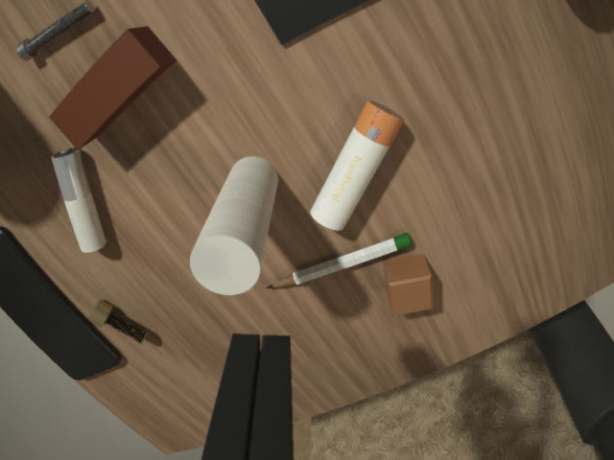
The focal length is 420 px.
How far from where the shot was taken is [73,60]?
0.20 meters

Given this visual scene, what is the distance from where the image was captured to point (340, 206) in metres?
0.22

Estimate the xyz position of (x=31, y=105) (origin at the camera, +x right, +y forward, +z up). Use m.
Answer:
(-0.169, 0.213, 0.077)

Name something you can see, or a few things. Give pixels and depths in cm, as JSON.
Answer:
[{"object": "pencil", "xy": [345, 261], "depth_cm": 25.4}, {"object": "bolt", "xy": [106, 316], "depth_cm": 27.3}, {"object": "cylinder", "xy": [236, 229], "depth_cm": 15.9}, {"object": "cube", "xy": [408, 285], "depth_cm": 23.9}, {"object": "block", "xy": [111, 85], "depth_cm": 18.4}, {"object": "battery", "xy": [356, 165], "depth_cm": 21.0}]

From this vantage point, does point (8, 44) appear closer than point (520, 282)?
Yes

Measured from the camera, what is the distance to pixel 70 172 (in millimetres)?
218

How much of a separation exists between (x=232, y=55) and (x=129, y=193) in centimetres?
10.5

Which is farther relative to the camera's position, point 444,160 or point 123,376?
point 123,376

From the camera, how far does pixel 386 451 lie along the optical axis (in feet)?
2.01

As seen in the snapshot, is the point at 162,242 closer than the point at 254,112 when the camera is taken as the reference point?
No

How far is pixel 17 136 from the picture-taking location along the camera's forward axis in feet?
0.73

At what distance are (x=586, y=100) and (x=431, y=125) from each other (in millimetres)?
103

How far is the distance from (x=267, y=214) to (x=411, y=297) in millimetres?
108

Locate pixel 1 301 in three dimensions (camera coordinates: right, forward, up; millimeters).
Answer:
(-253, 282, -60)

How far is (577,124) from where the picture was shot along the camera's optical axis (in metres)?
0.21

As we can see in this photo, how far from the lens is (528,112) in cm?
21.3

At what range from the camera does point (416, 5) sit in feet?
0.62

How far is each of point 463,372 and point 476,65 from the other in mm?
589
